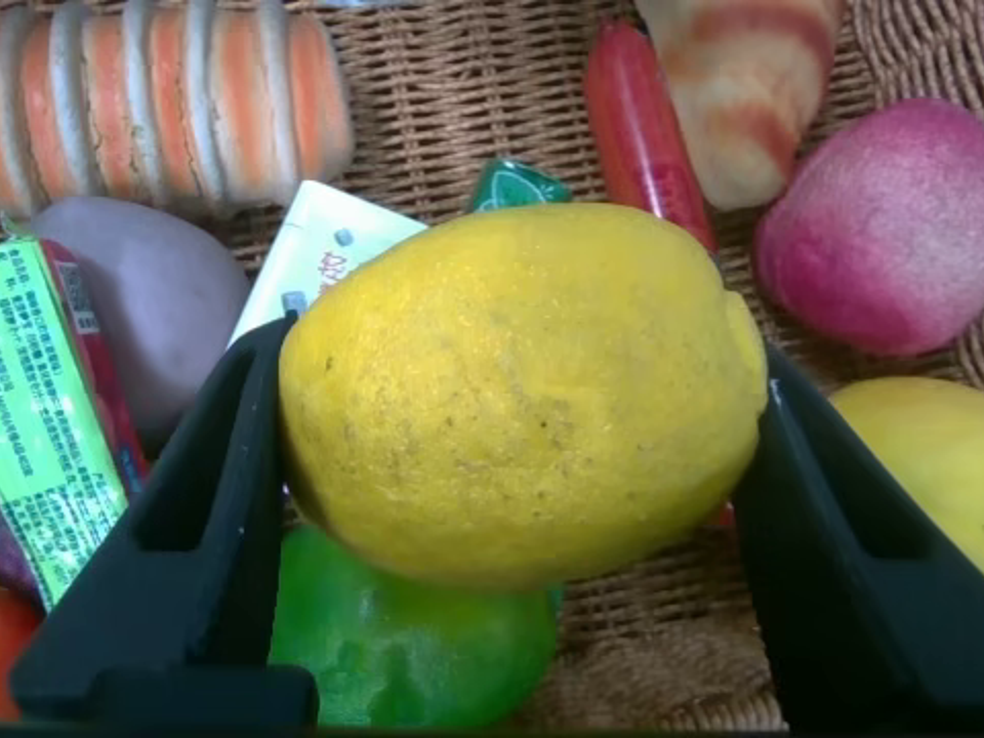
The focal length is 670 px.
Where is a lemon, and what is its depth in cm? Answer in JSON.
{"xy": [523, 370], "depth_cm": 8.2}
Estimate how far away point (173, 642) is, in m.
0.07
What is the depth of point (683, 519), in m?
0.09
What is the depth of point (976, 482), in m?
0.16
